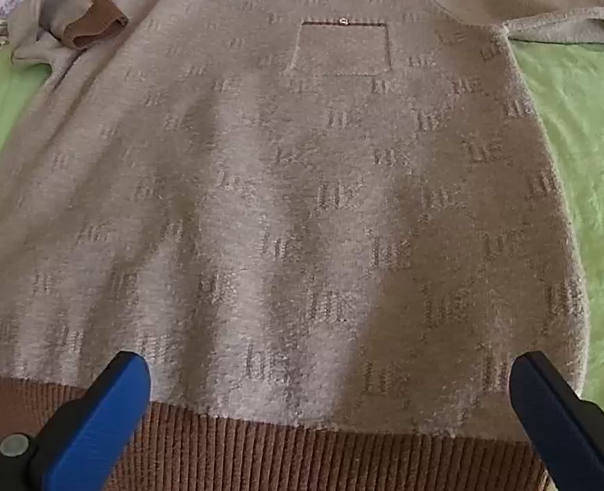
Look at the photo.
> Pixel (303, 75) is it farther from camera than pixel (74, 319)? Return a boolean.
True
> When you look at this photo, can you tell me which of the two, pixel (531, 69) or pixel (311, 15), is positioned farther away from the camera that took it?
Pixel (311, 15).
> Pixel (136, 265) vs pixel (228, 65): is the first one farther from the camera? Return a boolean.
False
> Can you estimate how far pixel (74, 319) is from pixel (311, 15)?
33.4 cm.
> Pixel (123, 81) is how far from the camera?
35.4 cm.
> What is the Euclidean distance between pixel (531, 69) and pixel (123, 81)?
36.1 cm.
